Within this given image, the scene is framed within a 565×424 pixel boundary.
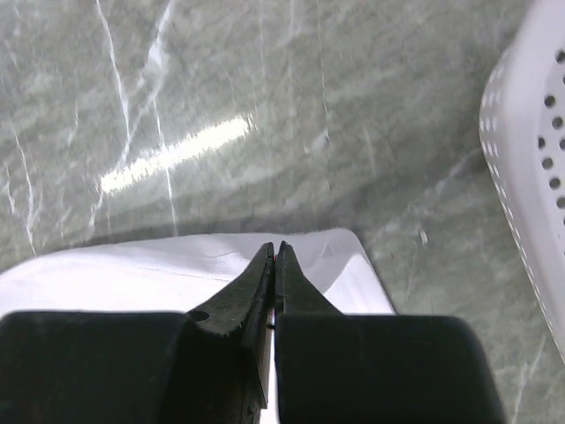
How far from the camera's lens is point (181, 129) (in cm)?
20.5

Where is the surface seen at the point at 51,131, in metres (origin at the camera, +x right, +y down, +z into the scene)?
(-0.149, -0.049, 0.215)

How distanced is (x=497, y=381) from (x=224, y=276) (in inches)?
7.52

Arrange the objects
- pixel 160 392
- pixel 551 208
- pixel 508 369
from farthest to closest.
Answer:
pixel 508 369
pixel 551 208
pixel 160 392

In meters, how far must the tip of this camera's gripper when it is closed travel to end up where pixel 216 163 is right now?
0.084

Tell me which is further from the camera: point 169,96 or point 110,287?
point 110,287

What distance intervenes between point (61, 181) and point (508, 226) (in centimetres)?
27.7

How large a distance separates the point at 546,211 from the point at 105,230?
23.7 cm

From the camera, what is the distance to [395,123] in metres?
0.190

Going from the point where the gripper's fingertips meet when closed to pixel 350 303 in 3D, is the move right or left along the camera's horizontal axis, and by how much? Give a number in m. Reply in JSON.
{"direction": "right", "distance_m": 0.044}

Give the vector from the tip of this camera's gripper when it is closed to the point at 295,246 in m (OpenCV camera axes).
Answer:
(0.009, 0.003, 0.064)

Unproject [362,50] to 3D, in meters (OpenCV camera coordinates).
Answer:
(0.039, -0.084, 0.183)

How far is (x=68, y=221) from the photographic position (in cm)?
23.1

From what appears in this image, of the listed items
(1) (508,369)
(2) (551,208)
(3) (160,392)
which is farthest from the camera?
(1) (508,369)

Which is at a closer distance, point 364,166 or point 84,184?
point 364,166

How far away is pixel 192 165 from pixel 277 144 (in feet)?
0.178

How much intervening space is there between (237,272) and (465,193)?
5.67 inches

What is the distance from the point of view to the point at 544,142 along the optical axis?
0.179 metres

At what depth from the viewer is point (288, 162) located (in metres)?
0.203

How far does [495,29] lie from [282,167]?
5.12 inches

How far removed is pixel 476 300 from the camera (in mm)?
212

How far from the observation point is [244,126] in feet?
0.657

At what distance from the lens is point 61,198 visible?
22.7cm

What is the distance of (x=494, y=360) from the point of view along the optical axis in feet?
0.727

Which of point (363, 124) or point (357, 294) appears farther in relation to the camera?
point (357, 294)

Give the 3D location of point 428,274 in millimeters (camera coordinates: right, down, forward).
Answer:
(85, 39, 211)

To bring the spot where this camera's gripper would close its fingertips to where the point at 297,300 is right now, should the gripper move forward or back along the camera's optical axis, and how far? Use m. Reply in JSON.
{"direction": "back", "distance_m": 0.064}
